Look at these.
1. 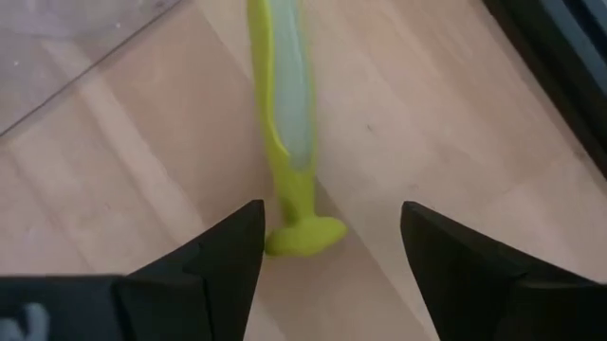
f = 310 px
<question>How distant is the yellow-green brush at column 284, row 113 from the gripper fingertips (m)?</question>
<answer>0.042 meters</answer>
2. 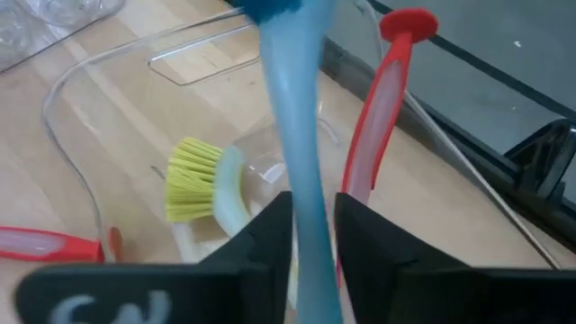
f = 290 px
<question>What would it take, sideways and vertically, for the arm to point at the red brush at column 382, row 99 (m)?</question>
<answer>0.035 meters to the right, 0.034 meters up</answer>
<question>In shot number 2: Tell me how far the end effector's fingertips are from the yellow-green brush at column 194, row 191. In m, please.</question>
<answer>0.109 meters</answer>
